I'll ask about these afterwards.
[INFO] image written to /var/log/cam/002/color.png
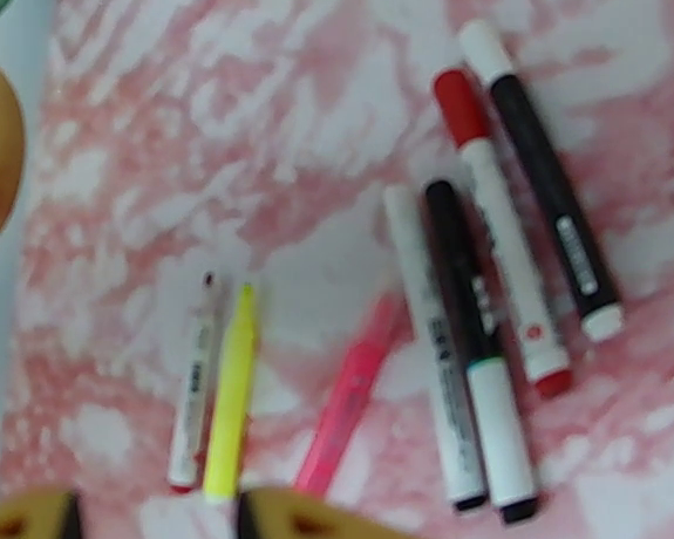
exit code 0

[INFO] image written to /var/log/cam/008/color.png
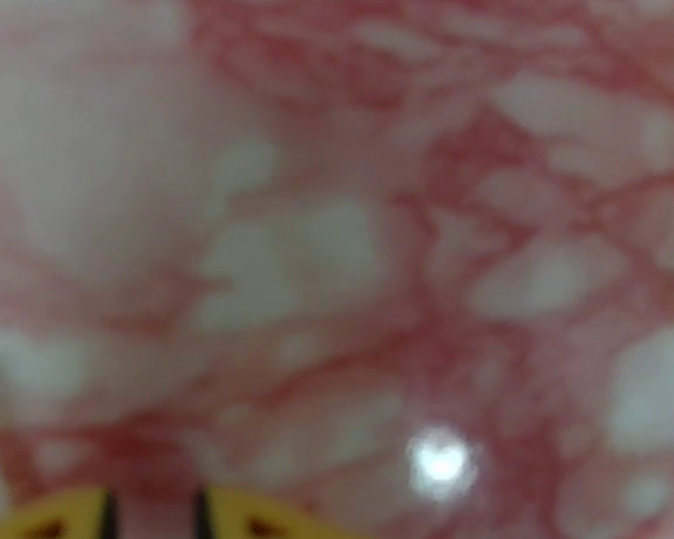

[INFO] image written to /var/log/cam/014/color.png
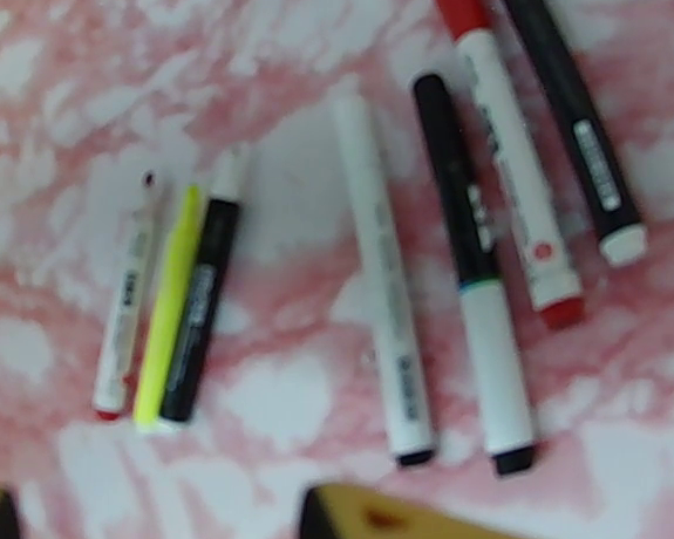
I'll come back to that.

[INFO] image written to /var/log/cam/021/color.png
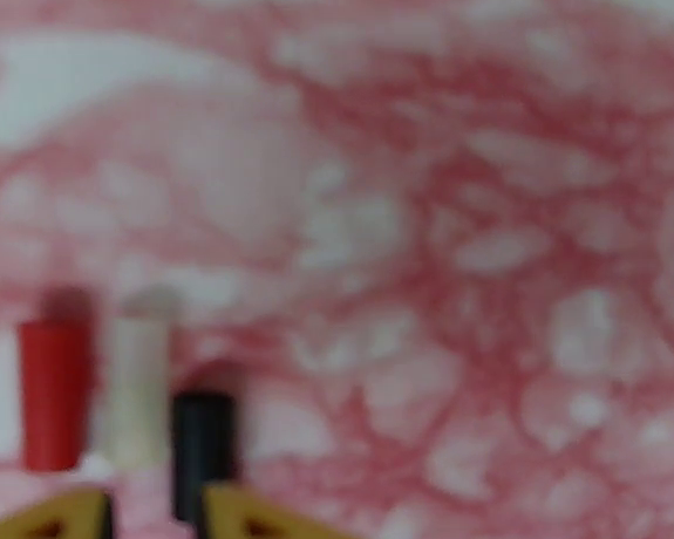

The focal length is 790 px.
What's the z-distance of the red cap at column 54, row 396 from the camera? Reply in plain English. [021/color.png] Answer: The depth of the red cap at column 54, row 396 is 7.0 inches.
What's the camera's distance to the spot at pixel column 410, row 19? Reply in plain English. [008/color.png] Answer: The camera is separated from the spot at pixel column 410, row 19 by 3.9 inches.
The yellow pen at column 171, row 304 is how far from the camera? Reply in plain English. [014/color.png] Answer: Seen from the camera, the yellow pen at column 171, row 304 lies at a depth of 14.2 inches.
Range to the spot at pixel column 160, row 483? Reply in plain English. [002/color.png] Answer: The camera's distance to the spot at pixel column 160, row 483 comes out to 18.5 inches.
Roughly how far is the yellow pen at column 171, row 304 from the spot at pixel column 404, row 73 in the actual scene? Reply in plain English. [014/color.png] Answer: In the real scene, the yellow pen at column 171, row 304 and the spot at pixel column 404, row 73 are separated by 5.9 inches, point to point.
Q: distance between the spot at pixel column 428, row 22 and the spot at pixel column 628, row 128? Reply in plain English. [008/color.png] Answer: The segment joining the spot at pixel column 428, row 22 and the spot at pixel column 628, row 128 has a length of 1.3 inches.
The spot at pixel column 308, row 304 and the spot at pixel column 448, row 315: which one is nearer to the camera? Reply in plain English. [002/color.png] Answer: Out of the spot at pixel column 308, row 304 and the spot at pixel column 448, row 315, closest to the camera is the spot at pixel column 448, row 315.
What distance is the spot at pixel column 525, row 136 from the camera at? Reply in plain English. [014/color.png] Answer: Along the camera's viewing axis, the spot at pixel column 525, row 136 is 9.9 inches out.
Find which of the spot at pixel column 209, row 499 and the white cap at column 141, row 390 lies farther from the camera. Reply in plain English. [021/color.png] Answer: Between the spot at pixel column 209, row 499 and the white cap at column 141, row 390, the one lying at greater depth is the white cap at column 141, row 390.
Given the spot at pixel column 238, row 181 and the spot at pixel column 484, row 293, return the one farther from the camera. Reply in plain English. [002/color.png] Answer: Of the spot at pixel column 238, row 181 and the spot at pixel column 484, row 293, the camera is farther from the spot at pixel column 238, row 181.
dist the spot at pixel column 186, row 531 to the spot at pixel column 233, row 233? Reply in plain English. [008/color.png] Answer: distance from the spot at pixel column 186, row 531 to the spot at pixel column 233, row 233 is roughly 1.8 inches
